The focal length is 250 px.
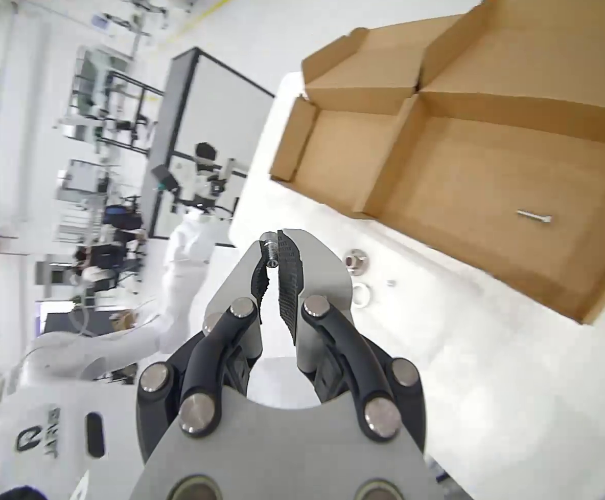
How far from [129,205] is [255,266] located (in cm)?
438.5

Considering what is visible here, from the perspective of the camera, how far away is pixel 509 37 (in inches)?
14.26

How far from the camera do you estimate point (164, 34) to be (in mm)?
3854

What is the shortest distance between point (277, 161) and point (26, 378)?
2.208 ft

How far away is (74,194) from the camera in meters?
4.087

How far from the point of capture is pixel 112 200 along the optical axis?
12.467 feet

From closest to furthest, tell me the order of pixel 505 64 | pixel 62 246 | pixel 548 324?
pixel 548 324, pixel 505 64, pixel 62 246

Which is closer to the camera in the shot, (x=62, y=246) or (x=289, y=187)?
(x=289, y=187)

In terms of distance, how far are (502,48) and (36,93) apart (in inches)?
237.58

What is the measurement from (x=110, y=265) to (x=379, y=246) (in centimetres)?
428.4

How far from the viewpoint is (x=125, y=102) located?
11.369 feet

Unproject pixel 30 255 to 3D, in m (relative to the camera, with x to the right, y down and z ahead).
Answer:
(-5.273, 0.111, 4.284)

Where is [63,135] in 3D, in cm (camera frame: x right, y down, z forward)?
(-420.1, -200.0, 390.4)

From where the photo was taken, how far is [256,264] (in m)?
0.109

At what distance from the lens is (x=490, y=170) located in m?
0.361

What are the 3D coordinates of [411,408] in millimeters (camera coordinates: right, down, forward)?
(29, 42, 64)

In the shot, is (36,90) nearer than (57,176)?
Yes

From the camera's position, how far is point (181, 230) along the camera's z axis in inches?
22.69

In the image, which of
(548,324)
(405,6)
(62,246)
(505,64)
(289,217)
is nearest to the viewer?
(548,324)

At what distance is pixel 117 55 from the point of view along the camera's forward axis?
148.42 inches

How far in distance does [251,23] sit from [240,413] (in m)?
3.589

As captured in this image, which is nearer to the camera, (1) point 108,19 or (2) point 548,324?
(2) point 548,324

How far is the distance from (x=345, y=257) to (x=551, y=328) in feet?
1.068
